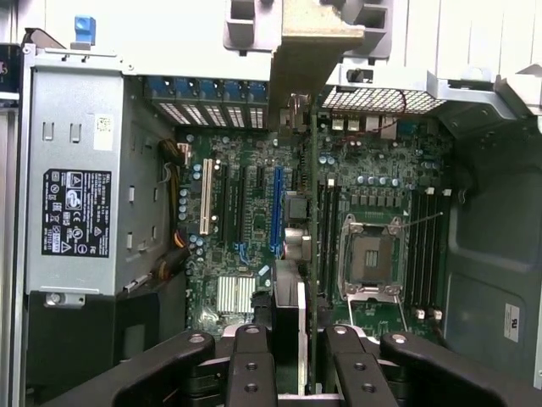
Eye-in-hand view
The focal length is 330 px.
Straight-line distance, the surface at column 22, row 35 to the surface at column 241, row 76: 34 cm.
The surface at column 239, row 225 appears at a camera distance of 38 cm.
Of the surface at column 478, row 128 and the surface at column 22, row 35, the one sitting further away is the surface at column 22, row 35.
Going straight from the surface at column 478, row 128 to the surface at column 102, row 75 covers 32 cm.
